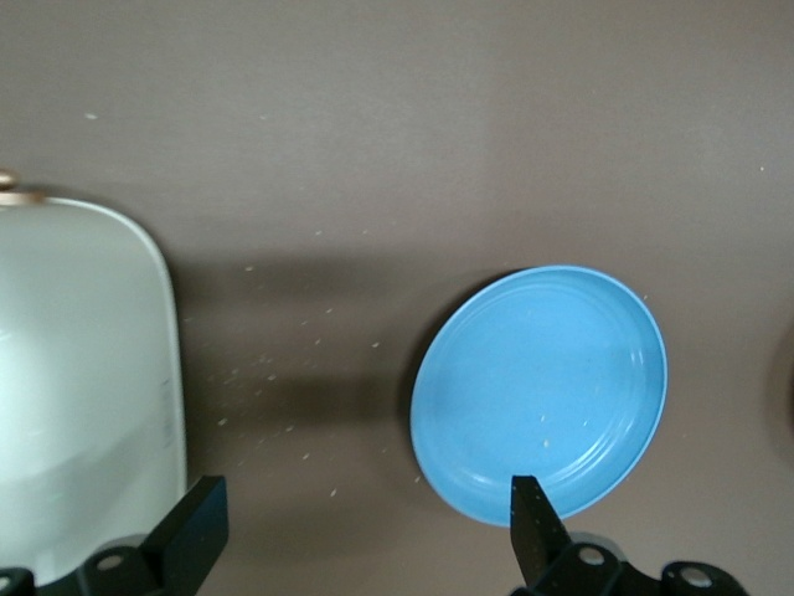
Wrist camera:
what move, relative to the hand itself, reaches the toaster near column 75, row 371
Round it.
left: 10 centimeters, then up: 4 centimeters, then forward: 1 centimeter

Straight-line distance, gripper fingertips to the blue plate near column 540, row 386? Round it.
about 23 centimeters

